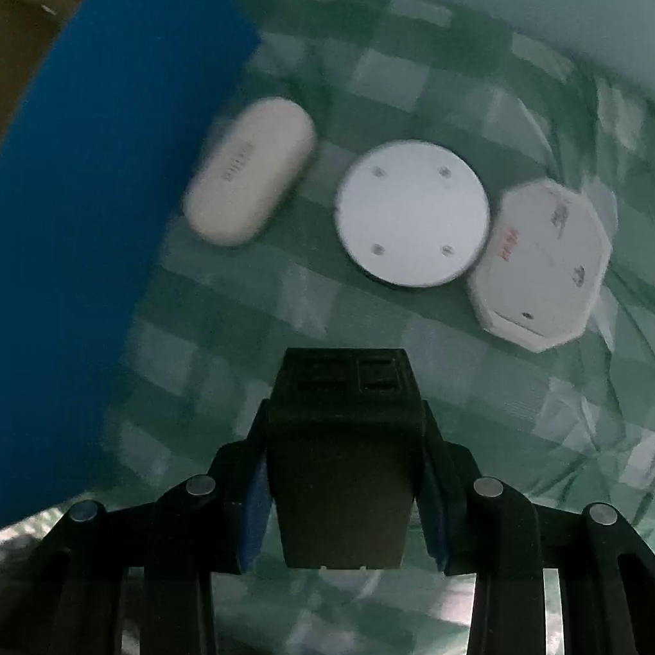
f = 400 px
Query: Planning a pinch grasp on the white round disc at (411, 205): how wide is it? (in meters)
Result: 0.058
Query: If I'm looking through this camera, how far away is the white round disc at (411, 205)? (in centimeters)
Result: 14.2
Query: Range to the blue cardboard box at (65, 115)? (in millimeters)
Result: 103
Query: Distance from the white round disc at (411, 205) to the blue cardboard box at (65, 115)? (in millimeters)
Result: 135
